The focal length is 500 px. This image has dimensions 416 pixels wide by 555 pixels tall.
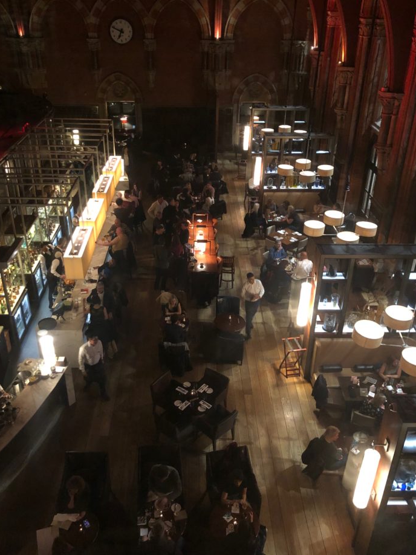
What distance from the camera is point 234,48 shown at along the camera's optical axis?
18.0 metres

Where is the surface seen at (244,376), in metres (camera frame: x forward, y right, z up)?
(8.22, 0.59, -1.60)

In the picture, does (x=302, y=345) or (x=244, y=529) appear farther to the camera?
(x=302, y=345)

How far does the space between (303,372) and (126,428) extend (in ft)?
9.73

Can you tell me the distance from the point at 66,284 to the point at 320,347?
4.39 m

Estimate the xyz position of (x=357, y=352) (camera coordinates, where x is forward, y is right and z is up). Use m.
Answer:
(7.78, 2.28, -1.15)

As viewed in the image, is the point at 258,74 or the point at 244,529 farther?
the point at 258,74

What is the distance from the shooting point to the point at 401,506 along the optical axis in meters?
5.12

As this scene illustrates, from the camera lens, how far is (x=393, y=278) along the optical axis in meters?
8.97

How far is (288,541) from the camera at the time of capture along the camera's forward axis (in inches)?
229

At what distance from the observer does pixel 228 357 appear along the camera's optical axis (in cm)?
839

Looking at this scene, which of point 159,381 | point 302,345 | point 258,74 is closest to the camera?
point 159,381

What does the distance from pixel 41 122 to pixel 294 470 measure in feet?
28.2

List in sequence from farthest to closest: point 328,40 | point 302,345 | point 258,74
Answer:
point 258,74, point 328,40, point 302,345

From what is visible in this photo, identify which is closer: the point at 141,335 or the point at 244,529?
the point at 244,529

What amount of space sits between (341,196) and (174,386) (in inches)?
330

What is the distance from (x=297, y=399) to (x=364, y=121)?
7.62 m

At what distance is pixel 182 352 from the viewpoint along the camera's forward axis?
7.97m

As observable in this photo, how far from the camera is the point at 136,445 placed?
6.90 metres

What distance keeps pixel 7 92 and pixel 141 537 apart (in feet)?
50.9

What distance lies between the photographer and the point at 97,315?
7.89 m

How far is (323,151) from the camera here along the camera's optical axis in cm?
1422

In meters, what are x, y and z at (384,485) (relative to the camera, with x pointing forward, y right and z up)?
(4.91, 1.70, -2.00)
